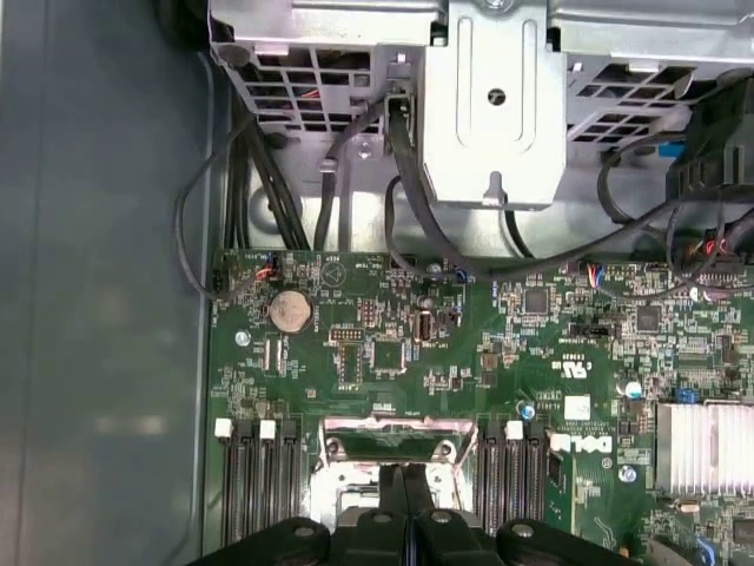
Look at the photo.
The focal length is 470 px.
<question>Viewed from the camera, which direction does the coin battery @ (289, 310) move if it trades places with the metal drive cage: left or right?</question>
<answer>Right</answer>
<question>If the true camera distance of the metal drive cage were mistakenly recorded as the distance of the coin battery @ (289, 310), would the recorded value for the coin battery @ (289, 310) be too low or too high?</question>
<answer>Too low</answer>
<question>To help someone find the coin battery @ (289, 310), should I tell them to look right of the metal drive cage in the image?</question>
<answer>No</answer>
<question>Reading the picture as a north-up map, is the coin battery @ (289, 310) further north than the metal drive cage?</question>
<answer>No</answer>
